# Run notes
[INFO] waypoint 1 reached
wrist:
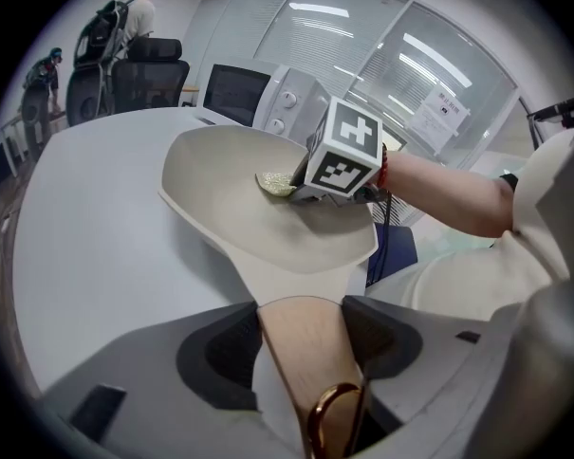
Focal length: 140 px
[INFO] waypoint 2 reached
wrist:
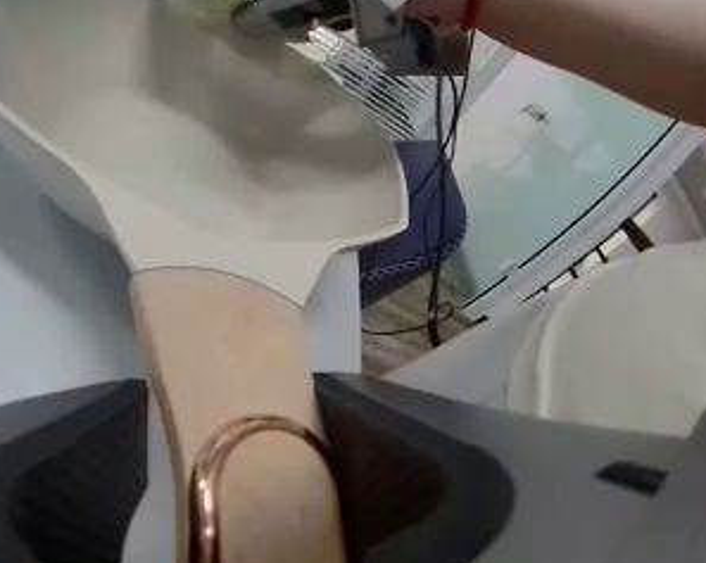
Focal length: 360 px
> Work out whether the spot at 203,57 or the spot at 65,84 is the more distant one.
the spot at 203,57
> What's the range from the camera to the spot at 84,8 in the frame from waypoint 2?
157mm
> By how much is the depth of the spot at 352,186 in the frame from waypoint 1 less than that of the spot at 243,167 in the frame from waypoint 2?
127mm
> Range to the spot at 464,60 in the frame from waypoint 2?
246mm
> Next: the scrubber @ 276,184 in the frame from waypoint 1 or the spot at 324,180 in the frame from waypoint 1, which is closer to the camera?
the spot at 324,180 in the frame from waypoint 1
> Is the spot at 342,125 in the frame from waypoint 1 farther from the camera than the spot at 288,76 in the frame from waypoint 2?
nope
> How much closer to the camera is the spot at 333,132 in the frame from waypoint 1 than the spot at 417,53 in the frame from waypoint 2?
137mm
